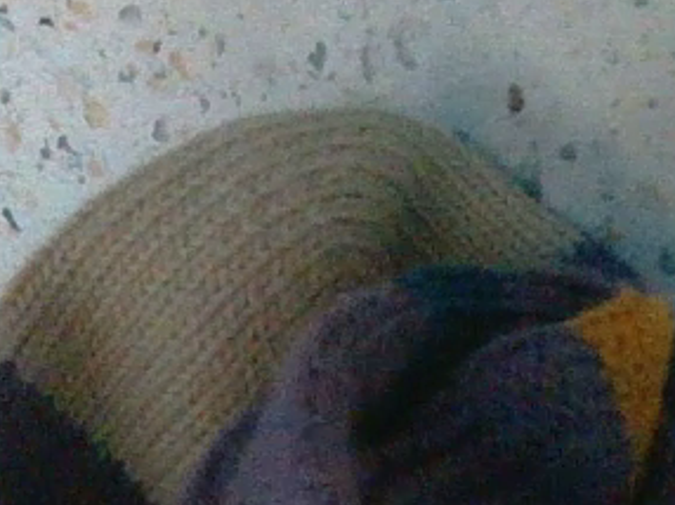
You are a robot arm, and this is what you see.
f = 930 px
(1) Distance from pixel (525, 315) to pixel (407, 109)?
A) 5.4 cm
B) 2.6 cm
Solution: B
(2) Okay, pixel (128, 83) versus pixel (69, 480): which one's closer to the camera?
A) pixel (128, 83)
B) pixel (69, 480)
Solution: B
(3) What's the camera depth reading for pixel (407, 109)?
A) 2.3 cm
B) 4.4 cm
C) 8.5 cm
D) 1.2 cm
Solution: C
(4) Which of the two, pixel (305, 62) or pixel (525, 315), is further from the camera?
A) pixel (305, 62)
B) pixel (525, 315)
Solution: A
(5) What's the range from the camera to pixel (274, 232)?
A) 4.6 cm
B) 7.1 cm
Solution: B
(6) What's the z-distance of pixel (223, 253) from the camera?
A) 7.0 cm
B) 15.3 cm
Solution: A
